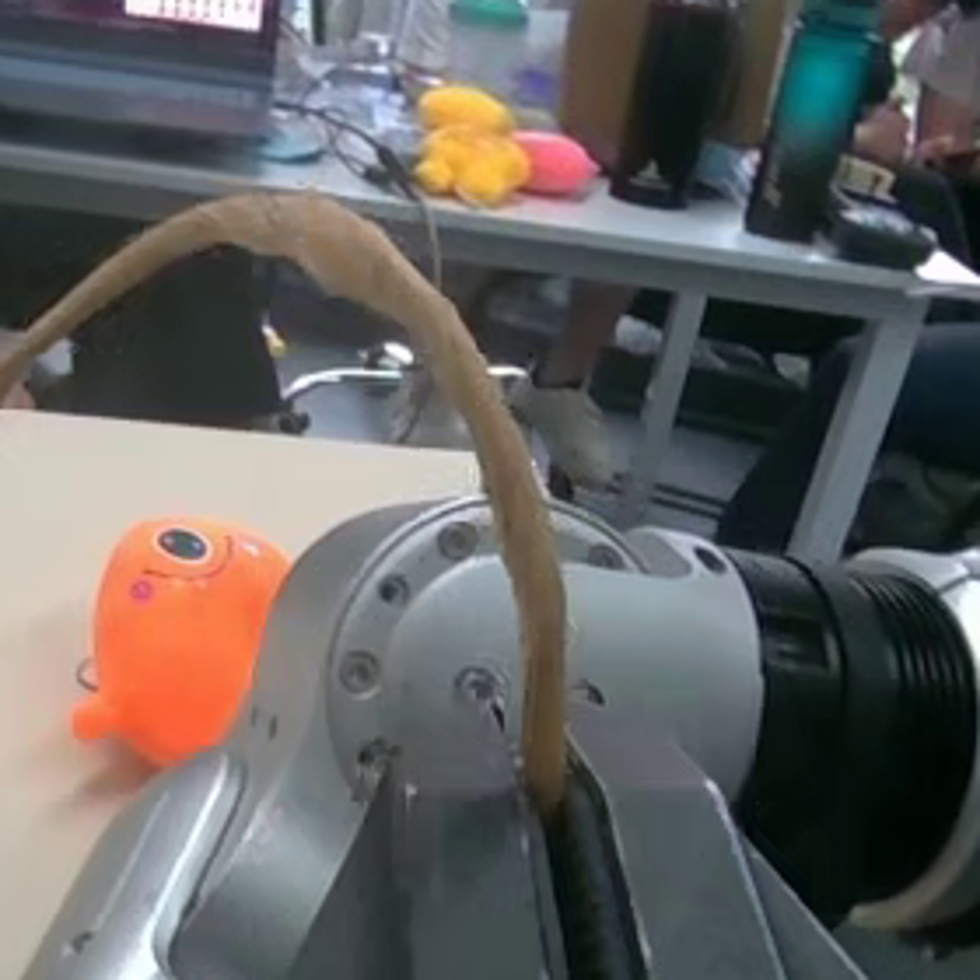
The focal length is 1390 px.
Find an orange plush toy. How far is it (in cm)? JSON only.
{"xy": [190, 589], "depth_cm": 43.7}
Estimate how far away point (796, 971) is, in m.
0.067
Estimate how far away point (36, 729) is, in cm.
46.0
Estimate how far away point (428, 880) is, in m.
0.070
